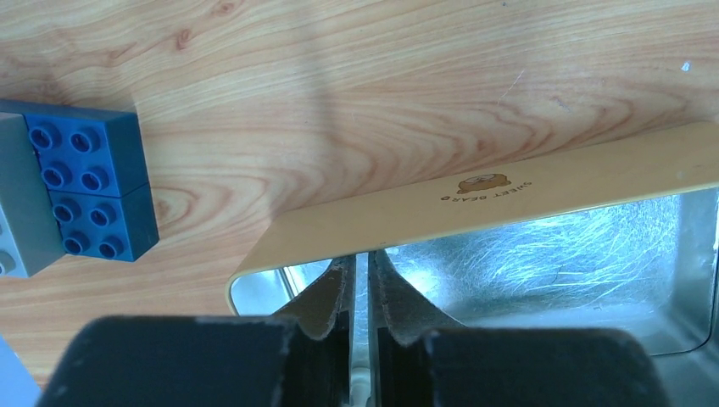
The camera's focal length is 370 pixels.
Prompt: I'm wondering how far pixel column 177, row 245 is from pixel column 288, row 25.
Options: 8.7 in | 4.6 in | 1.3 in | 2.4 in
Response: 4.6 in

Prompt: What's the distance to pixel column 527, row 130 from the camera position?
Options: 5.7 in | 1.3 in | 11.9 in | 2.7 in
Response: 5.7 in

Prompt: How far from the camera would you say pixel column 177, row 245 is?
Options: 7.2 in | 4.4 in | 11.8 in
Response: 7.2 in

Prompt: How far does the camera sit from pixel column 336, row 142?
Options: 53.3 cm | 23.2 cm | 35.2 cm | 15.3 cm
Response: 15.3 cm

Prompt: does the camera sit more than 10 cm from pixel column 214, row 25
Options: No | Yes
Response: Yes

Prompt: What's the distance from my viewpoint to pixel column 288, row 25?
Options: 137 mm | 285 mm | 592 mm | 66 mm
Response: 137 mm

